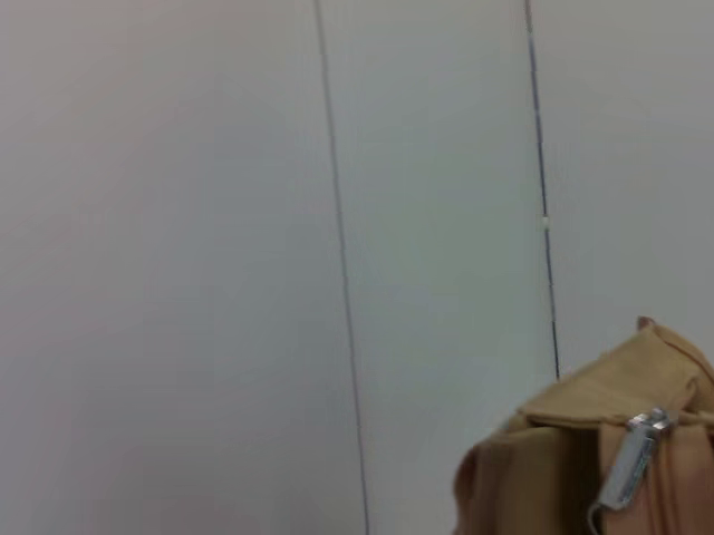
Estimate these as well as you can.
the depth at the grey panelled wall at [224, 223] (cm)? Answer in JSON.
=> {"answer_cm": 42.1}
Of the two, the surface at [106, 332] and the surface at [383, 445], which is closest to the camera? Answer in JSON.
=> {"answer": "surface at [106, 332]"}
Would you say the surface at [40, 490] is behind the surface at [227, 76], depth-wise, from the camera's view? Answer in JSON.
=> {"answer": false}
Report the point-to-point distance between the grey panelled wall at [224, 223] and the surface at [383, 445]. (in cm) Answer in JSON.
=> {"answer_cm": 24.7}
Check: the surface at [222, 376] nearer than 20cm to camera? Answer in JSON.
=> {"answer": false}
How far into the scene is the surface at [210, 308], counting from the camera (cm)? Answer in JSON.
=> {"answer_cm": 41.0}
